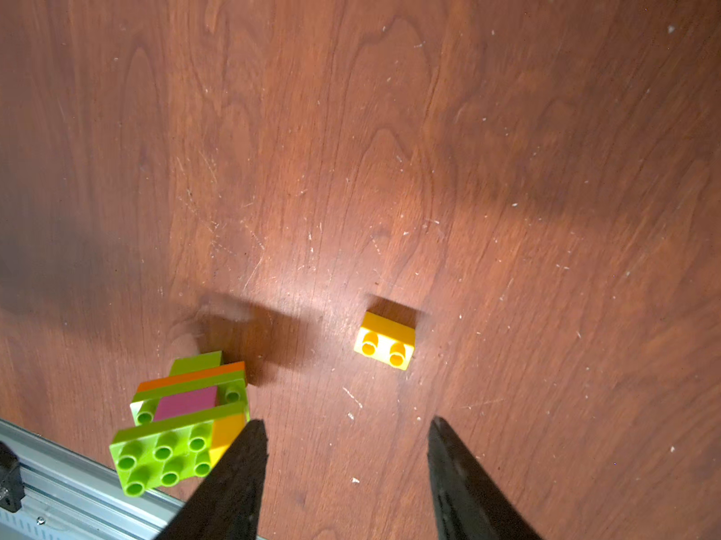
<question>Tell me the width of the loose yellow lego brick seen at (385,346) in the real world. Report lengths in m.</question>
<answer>My estimate is 0.032 metres.</answer>
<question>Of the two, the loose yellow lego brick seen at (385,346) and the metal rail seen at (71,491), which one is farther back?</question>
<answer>The metal rail is the farther one.</answer>
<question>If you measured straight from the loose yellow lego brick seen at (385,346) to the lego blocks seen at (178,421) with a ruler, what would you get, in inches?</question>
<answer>About 4.7 inches.</answer>
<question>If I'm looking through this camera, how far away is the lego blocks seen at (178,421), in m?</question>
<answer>Approximately 0.165 metres.</answer>
